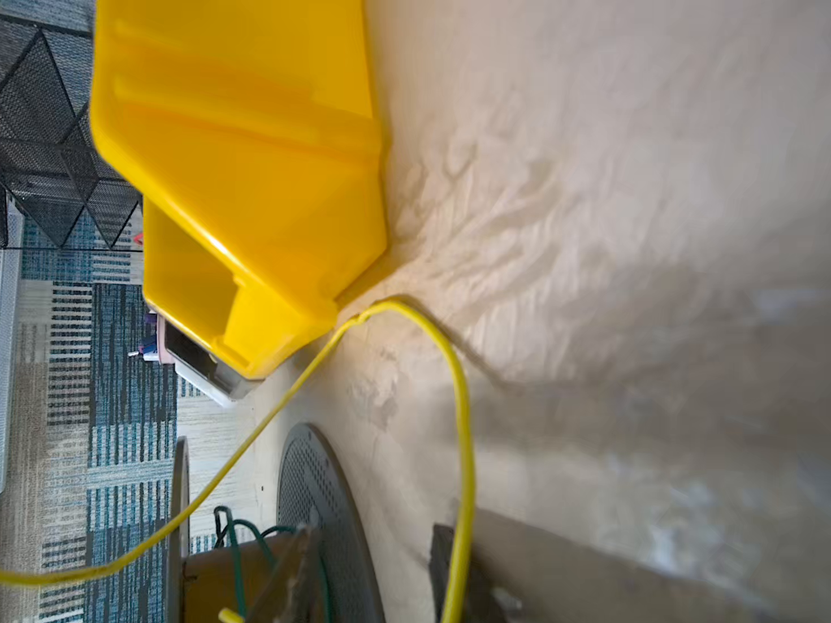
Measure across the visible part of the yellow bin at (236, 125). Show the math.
Physical size ≈ 6.7 cm
Opposite edges: (140, 190), (379, 181)
Size in the image = √((379 − 140)² + (190 − 181)²) = 239 px
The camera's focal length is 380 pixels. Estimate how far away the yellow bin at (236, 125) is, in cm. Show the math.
Depth = focal length × physical size / size in the image = 380 × 6.7 / 239 = 10.7 cm
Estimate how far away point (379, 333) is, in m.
0.13
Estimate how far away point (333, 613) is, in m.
0.17
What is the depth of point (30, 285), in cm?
68.8
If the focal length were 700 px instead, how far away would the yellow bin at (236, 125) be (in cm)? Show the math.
Depth = focal length × physical size / size in the image = 700 × 6.7 / 239 = 19.6 cm
